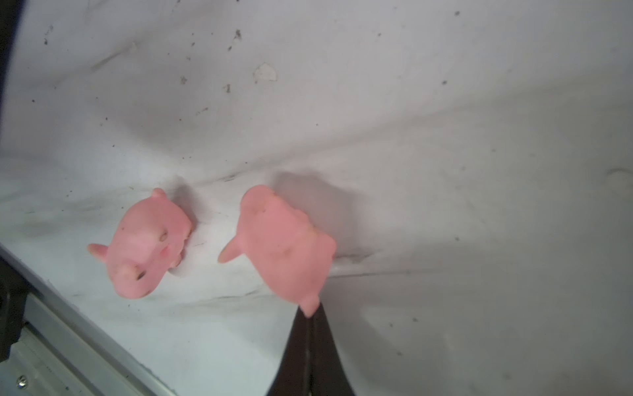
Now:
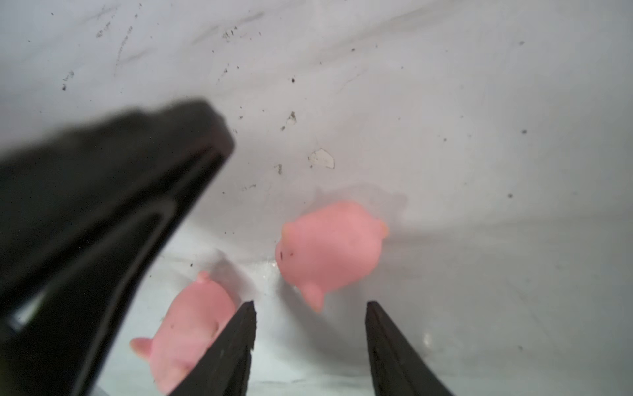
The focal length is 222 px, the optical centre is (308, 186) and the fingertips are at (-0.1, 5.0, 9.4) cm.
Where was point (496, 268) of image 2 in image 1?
[432, 159]
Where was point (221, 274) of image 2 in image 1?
[181, 198]
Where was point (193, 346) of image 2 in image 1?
[143, 250]
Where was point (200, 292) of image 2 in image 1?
[152, 204]
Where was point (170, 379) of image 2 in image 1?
[121, 276]
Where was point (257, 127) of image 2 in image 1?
[207, 51]
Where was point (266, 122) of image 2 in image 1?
[215, 45]
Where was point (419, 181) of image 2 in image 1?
[355, 81]
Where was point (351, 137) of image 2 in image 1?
[292, 47]
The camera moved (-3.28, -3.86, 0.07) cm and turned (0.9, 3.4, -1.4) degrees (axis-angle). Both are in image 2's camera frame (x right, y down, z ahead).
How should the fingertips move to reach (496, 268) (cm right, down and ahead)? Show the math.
In image 1: (432, 159)
Lens distortion: small
Corrected for the turn = (432, 159) rotated by (-0.9, -3.4, 1.4) degrees = (416, 166)
Disparity in y = 166 − 268 = -102 px
Pixels from centre = 166 − 186 = -20 px
Depth = (focal length × move down − pixels from centre × move ahead) / disparity = (222 × (-3.86) − (-20) × 0.07) / (-102) = (-856.92 − (-1.4)) / (-102) = -855.52 / (-102) = 8.4 cm
Right of the camera ≈ 7.1 cm
Down from the camera ≈ 2.9 cm
Offset = (right, down, depth) − fingertips = (7.1, 2.9, 8.4) − (-0.1, 5.0, 9.4) = (7.2, -2.1, -1.0) cm
Between the fingers? no
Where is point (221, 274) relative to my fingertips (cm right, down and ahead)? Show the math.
In image 1: (181, 198)
Lens distortion: small
Corrected for the turn = (181, 198) rotated by (-0.9, -3.4, 1.4) degrees = (162, 199)
Disparity in y = 199 − 274 = -75 px
Pixels from centre = 199 − 186 = 13 px
Depth = (focal length × move down − pixels from centre × move ahead) / disparity = (222 × (-3.86) − 13 × 0.07) / (-75) = (-856.92 − 0.91) / (-75) = -857.83 / (-75) = 11.4 cm
Right of the camera ≈ -4.5 cm
Down from the camera ≈ 4.2 cm
Offset = (right, down, depth) − fingertips = (-4.5, 4.2, 11.4) − (-0.1, 5.0, 9.4) = (-4.4, -0.8, 2.0) cm
Between the fingers? no
